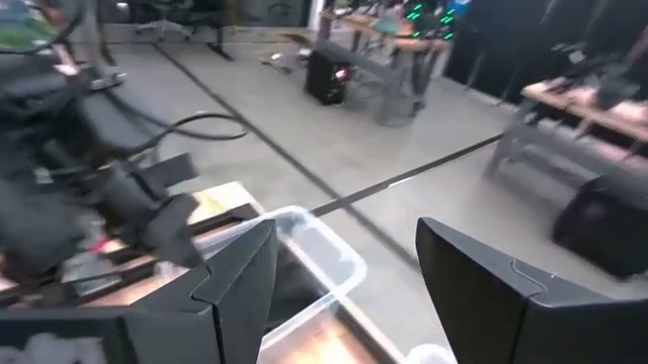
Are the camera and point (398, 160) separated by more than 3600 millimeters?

no

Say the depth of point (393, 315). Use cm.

It's about 156.6 centimeters away.

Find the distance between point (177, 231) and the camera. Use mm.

329 millimeters.

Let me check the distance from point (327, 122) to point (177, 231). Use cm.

Looks like 304.8 centimeters.

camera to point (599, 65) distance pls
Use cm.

Point (599, 65) sits about 237.1 centimeters away.

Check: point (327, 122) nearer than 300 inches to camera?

yes

